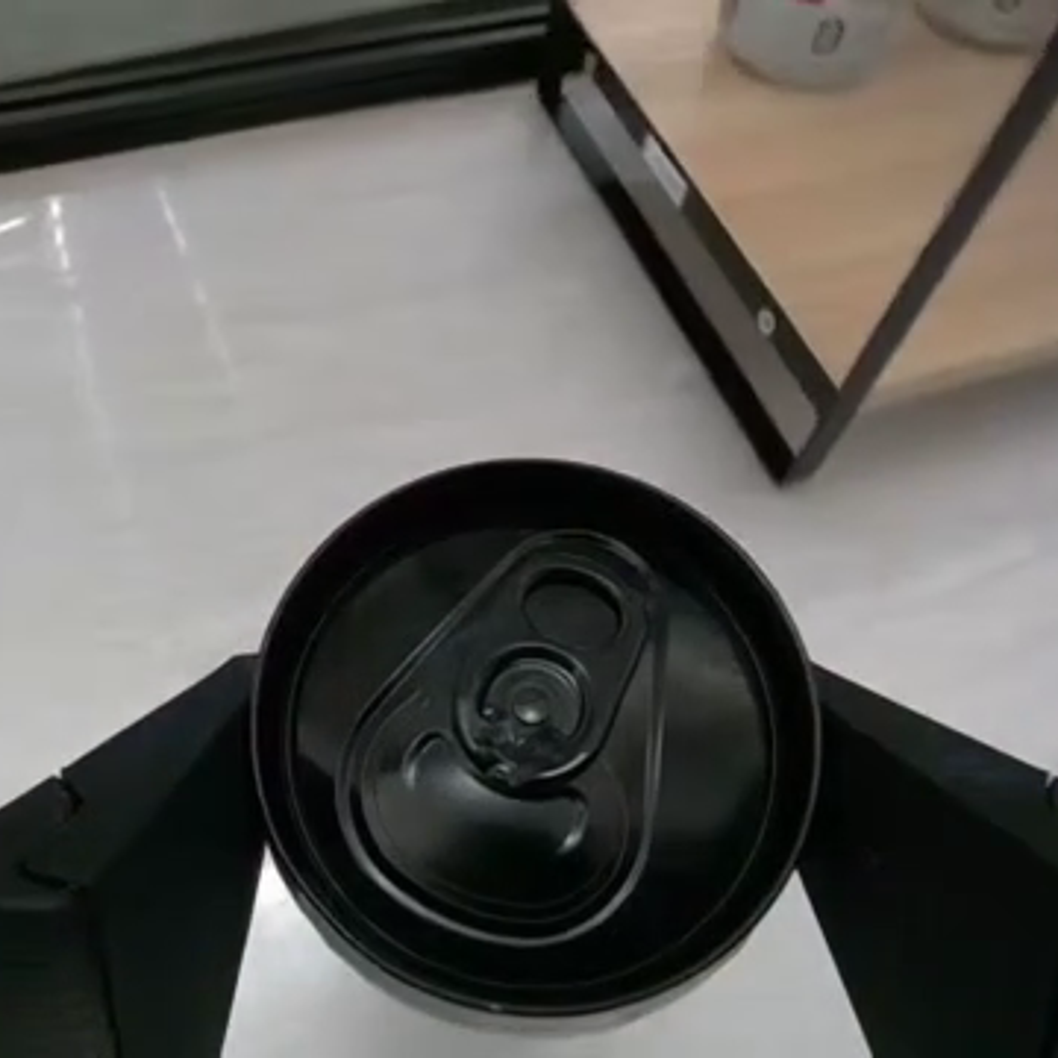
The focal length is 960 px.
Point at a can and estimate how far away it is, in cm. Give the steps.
Pixel: (809, 42)
Opposite edges: (724, 44), (889, 44)
Span in the image = 889 - 724 = 165 px
True span: about 5.5 cm
Depth = focal length * true span / span in the image = 960 * 5.5 / 165 = 32.0 cm
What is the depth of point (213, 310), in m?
0.300
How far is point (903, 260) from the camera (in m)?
0.263
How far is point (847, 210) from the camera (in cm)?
27.0
